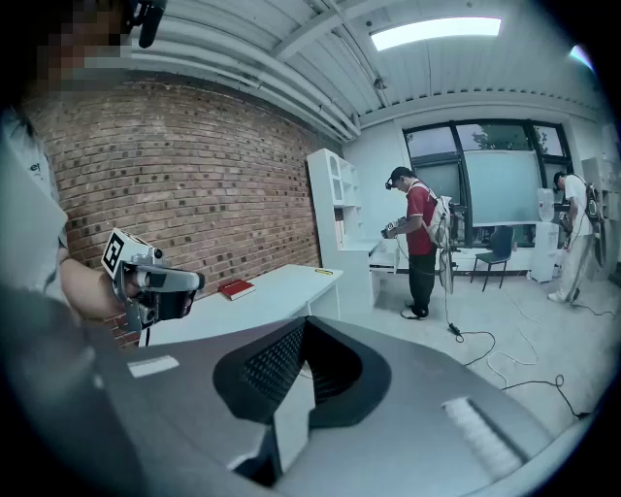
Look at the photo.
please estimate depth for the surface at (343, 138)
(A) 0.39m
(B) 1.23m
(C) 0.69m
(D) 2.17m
(D) 2.17m

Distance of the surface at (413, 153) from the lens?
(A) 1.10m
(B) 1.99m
(B) 1.99m

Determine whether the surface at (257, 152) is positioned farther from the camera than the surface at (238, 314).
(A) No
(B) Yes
(B) Yes

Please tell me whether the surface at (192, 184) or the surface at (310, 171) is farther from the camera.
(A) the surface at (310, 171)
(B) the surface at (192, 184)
(A) the surface at (310, 171)

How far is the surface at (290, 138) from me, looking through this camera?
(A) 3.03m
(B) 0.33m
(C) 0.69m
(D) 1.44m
(D) 1.44m

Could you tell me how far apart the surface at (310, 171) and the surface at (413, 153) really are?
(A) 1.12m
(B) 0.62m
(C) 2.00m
(C) 2.00m

